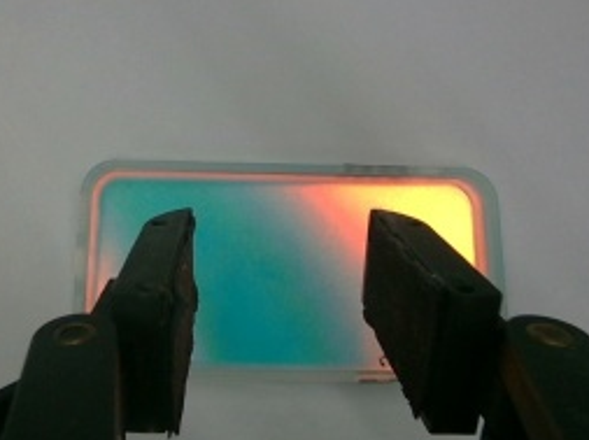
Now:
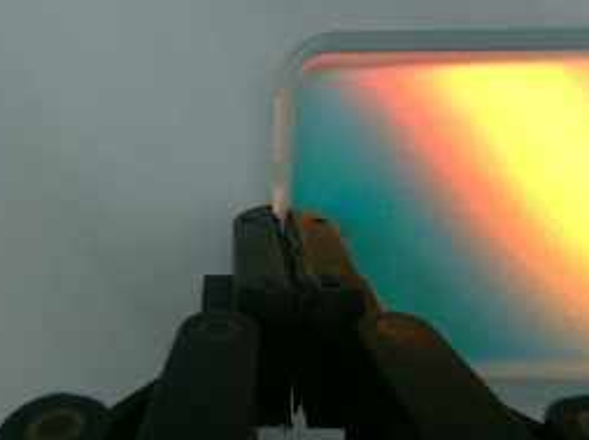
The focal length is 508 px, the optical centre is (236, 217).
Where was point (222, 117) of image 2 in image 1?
[54, 209]
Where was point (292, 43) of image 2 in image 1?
[98, 167]
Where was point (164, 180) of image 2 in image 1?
[14, 246]
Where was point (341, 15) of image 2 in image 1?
[127, 152]
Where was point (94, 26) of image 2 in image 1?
out of view
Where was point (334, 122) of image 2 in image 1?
[121, 213]
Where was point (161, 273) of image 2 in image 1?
[7, 307]
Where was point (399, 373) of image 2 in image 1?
on the gripper
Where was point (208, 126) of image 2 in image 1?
[45, 214]
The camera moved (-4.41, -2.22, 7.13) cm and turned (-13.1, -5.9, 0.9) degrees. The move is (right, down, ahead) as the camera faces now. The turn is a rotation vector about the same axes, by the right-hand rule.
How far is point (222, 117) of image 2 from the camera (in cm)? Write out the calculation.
In image 1: (54, 209)
Lens distortion: small
Corrected for the turn = (54, 209) rotated by (13.1, 5.9, -0.9) degrees = (106, 95)
Shift in x = 106 - 222 = -116 px
Pixels from centre = 106 - 236 = -130 px
Depth = (focal length * move right - pixels from centre * move ahead) / shift = (508 * (-4.41) - (-130) * 7.13) / (-116) = (-2240.28 - (-926.9)) / (-116) = -1313.38 / (-116) = 11.3 cm
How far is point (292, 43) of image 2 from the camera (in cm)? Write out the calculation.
In image 1: (98, 167)
Lens distortion: small
Corrected for the turn = (98, 167) rotated by (13.1, 5.9, -0.9) degrees = (146, 49)
Shift in x = 146 - 292 = -146 px
Pixels from centre = 146 - 236 = -90 px
Depth = (focal length * move right - pixels from centre * move ahead) / shift = (508 * (-4.41) - (-90) * 7.13) / (-146) = (-2240.28 - (-641.7)) / (-146) = -1598.58 / (-146) = 10.9 cm
